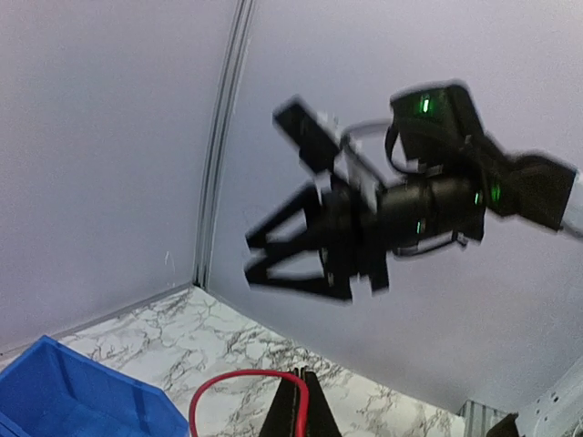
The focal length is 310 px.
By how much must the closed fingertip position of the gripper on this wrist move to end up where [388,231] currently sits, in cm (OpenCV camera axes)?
(6.7, -4.8, 12.9)

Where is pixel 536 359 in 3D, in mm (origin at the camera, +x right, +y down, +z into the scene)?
(463, 260, 430)

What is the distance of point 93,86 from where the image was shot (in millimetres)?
409

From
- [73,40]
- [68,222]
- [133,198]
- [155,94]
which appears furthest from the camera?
[133,198]

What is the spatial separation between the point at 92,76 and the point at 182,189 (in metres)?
0.334

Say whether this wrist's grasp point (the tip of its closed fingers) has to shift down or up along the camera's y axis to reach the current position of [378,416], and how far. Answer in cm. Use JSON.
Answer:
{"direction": "down", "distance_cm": 28.3}

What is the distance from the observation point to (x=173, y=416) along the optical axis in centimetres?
31.1

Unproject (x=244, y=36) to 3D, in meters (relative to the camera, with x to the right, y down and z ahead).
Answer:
(-0.124, -0.441, 0.624)

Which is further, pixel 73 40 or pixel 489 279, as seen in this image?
pixel 489 279

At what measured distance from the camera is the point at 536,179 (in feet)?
0.591

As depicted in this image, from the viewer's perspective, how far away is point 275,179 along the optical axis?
65.5cm

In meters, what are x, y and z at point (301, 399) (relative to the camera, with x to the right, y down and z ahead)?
(0.001, 0.046, 0.073)

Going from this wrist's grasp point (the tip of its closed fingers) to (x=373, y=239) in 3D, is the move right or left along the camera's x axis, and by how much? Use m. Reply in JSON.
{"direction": "right", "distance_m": 0.051}

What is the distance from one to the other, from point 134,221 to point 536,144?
773mm

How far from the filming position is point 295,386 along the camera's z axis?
79 millimetres

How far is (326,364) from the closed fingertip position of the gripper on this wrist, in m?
0.536

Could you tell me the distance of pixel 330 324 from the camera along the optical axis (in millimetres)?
643

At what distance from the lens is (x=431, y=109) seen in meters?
0.215

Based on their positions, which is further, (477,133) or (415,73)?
(415,73)

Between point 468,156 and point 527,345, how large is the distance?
1.536ft

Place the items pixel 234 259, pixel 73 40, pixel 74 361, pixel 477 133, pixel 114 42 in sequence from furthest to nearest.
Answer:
pixel 234 259, pixel 114 42, pixel 73 40, pixel 74 361, pixel 477 133

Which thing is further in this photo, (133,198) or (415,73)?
(133,198)

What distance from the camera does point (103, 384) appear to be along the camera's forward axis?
12.29 inches

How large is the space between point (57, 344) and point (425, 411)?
623mm

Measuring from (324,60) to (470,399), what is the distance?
76.2 cm

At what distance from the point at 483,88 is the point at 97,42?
659 millimetres

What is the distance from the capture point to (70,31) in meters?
0.330
